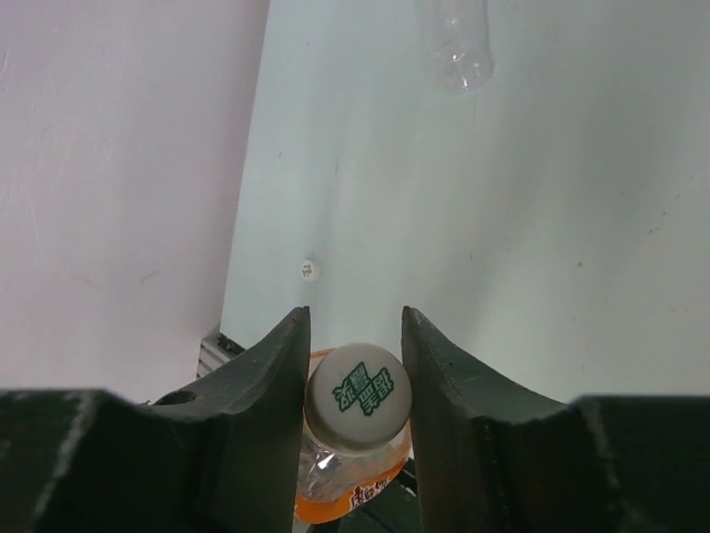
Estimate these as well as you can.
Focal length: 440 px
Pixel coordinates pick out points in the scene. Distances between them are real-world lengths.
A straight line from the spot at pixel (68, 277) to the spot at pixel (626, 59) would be 76 centimeters long.
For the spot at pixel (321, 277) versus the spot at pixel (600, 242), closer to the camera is the spot at pixel (600, 242).
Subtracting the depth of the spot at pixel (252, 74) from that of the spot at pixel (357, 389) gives -68 centimeters.
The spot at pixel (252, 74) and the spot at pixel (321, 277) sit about 44 centimeters from each other.
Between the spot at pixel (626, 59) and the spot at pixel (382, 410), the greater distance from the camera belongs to the spot at pixel (626, 59).
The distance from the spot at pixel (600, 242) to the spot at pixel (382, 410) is 32 centimeters.
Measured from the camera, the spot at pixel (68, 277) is 66 centimeters away.
